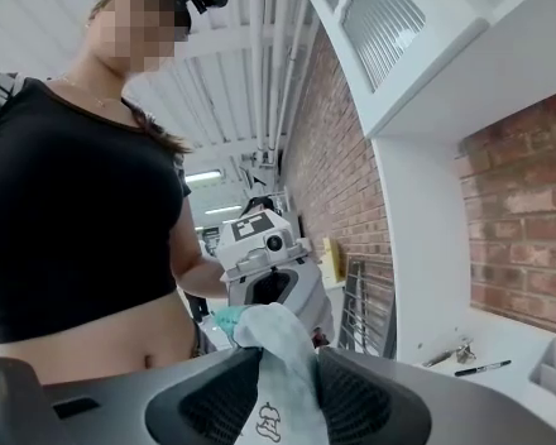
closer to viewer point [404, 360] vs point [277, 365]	Point [277, 365]
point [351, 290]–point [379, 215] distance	46.4 cm
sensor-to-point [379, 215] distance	86.3 cm
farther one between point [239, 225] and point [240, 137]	Point [240, 137]
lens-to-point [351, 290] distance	101.4 cm
